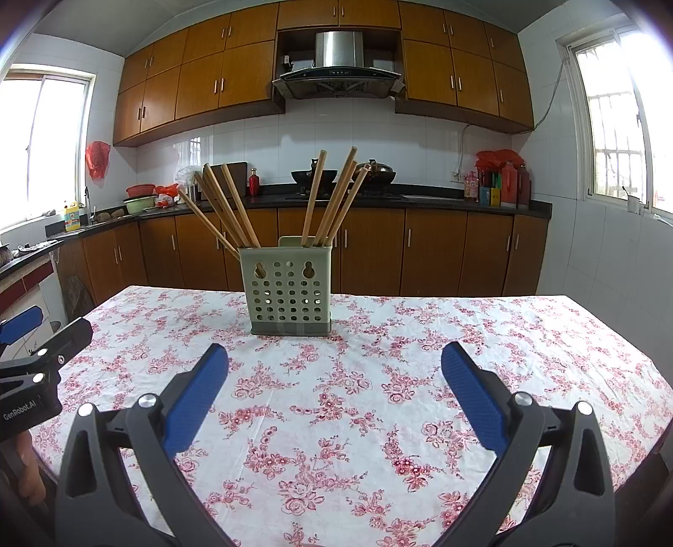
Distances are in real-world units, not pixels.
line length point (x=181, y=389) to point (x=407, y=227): 60.2 inches
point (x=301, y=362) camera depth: 13.0 inches
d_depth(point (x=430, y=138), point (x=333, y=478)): 64.0 inches
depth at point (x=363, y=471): 7.0 inches
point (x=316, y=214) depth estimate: 58.4 inches
